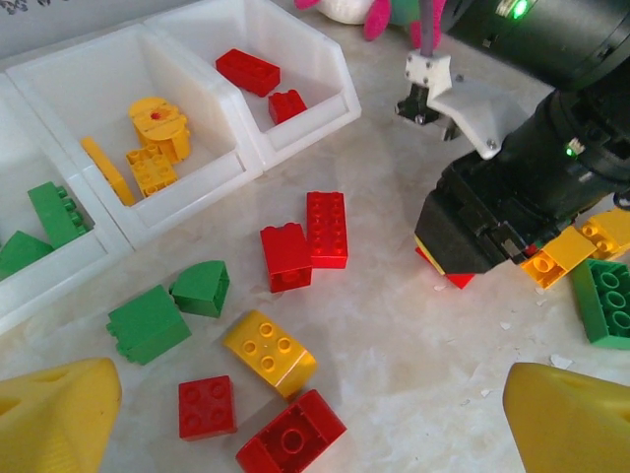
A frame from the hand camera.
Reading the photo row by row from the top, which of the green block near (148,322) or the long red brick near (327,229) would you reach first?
the long red brick
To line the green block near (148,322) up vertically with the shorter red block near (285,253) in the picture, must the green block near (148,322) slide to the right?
yes
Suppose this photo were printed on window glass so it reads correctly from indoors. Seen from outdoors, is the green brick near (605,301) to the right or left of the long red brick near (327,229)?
left
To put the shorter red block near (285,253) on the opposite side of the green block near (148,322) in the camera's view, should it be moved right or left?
left
